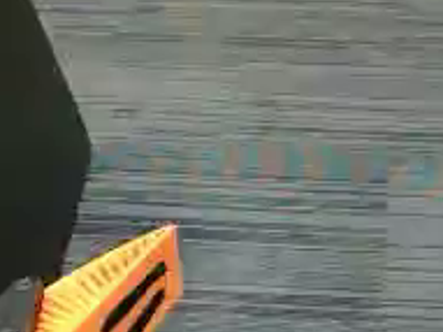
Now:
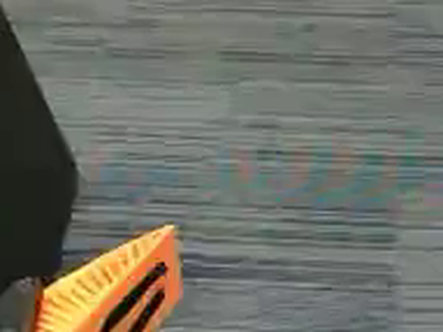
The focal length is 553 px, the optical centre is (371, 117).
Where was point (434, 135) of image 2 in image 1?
[427, 114]
